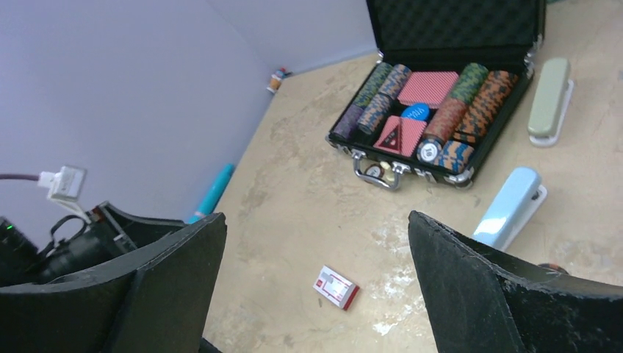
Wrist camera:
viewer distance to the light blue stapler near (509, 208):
34.8 cm
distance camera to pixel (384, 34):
63.1 cm
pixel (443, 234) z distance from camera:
11.1 cm
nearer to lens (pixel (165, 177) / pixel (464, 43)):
pixel (464, 43)
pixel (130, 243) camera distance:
38.6 cm
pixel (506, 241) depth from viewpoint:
36.8 cm
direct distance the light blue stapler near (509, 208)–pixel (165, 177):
74.9 cm
